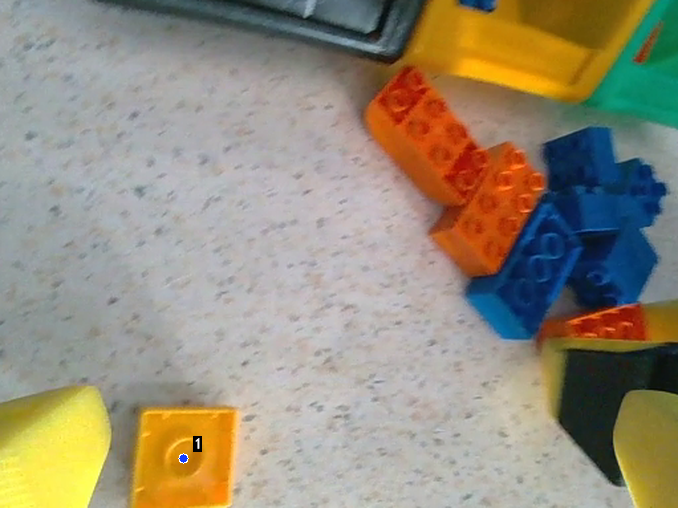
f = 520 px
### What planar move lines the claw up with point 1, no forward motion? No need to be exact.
left: 6 centimetres, then down: 7 centimetres

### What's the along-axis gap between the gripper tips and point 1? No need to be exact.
~5 centimetres

